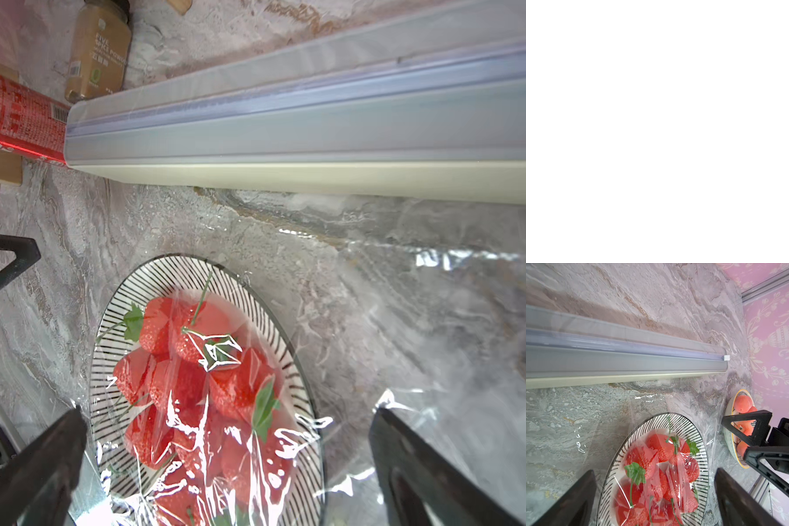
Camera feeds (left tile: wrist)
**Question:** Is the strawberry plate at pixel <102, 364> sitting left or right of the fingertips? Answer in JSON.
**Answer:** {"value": "left"}

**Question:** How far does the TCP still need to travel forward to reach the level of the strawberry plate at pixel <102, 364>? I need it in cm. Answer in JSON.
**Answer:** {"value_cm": 12.8}

